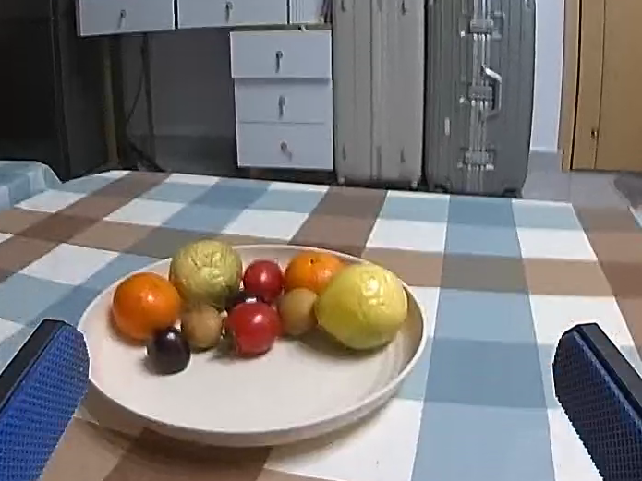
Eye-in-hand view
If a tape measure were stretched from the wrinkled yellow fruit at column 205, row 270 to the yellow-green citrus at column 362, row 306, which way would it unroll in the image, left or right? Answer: Right
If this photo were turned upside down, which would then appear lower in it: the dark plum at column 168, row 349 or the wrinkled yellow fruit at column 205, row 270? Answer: The wrinkled yellow fruit
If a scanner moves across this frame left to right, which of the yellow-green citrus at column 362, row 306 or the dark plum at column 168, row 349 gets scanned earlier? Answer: The dark plum
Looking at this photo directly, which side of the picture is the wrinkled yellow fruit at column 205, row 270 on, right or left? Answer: Left
